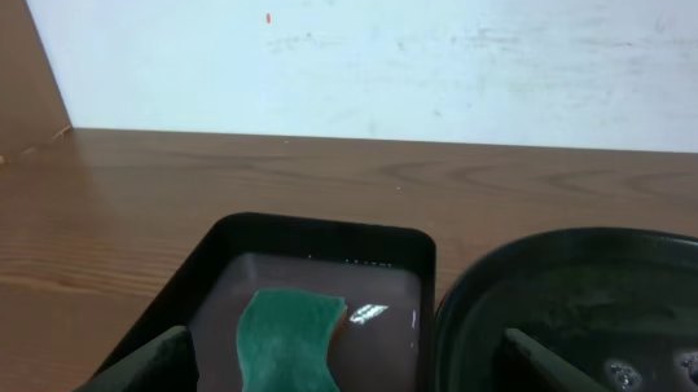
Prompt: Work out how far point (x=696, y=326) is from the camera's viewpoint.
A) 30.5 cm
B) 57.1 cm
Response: A

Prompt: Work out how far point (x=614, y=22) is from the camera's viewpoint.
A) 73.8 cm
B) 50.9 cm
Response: B

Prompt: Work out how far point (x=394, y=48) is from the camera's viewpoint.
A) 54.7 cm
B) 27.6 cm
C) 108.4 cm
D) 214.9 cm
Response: A

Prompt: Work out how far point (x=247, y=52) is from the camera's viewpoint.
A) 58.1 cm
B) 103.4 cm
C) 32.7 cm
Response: A

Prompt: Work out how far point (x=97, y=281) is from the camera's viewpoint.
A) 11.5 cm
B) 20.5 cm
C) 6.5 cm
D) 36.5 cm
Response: D

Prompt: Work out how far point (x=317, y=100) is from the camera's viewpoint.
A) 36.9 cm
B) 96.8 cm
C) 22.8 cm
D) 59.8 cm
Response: D

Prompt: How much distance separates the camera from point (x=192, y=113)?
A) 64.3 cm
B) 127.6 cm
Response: A

